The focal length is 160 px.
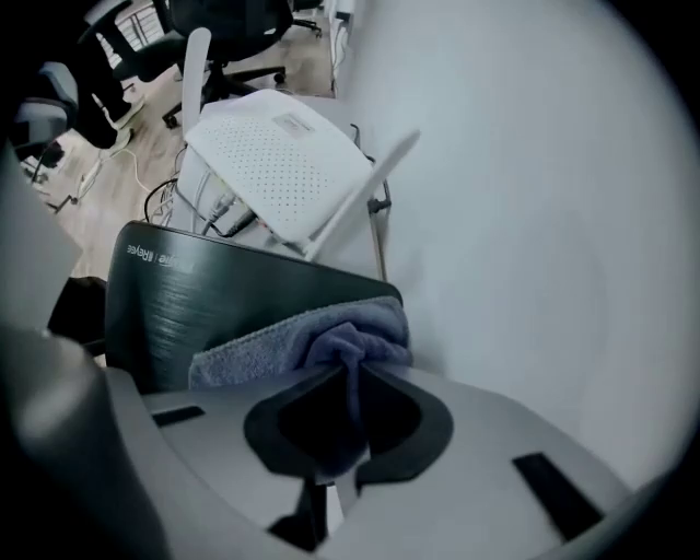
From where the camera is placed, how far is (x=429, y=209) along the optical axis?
0.153 metres

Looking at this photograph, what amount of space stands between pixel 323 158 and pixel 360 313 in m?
0.139

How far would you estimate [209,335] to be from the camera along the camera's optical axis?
87mm

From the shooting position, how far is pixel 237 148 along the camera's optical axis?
0.106m

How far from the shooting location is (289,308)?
0.107 metres

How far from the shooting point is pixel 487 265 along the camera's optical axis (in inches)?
4.01

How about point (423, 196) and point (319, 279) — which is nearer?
point (319, 279)

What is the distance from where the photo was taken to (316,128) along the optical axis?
128 millimetres

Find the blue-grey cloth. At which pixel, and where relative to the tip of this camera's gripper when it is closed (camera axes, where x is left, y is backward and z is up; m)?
[290,340], offset (0.038, -0.003, 0.009)

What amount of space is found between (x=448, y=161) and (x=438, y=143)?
2.7 centimetres

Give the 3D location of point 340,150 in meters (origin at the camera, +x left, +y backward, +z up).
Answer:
(0.012, -0.135, 0.124)

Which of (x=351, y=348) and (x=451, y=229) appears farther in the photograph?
(x=451, y=229)

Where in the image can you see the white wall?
(525, 219)

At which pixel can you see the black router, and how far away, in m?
[209,301], 0.089 m

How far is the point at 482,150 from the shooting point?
0.278 feet

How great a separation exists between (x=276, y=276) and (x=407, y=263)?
15.2 cm

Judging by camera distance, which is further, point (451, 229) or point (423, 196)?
point (423, 196)

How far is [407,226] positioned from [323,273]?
0.427ft

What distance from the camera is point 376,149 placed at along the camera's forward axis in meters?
0.236

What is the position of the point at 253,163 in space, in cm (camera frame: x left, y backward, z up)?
(8.4, -11.1, 9.9)
